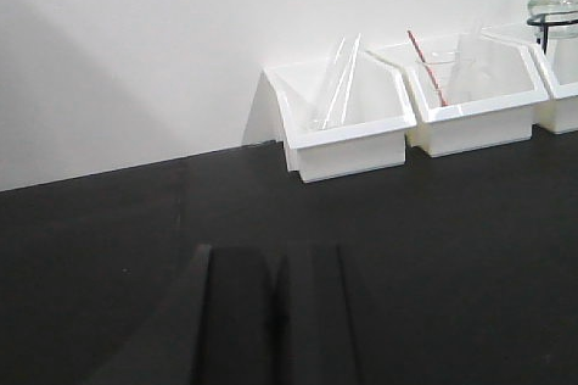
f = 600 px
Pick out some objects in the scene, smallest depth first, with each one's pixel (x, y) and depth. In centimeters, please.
- white plastic bin: [504, 112]; 73.4 cm
- white plastic bin: [380, 116]; 79.1 cm

